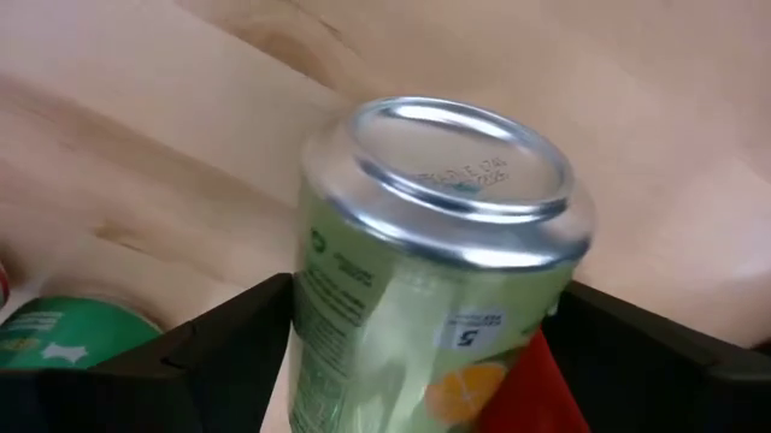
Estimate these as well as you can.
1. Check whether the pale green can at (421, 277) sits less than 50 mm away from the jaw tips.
yep
